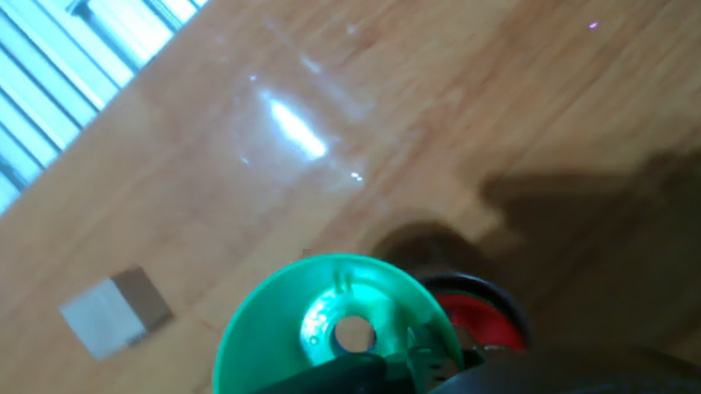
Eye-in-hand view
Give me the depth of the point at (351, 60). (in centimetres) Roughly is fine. Approx. 45 centimetres.
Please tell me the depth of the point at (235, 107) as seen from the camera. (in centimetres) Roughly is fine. Approx. 46 centimetres.
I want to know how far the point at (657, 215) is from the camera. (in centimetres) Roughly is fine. Approx. 45 centimetres.
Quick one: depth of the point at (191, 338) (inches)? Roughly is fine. Approx. 19 inches.
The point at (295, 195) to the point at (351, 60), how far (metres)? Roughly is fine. Approx. 0.11 metres.
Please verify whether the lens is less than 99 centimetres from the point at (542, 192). Yep.
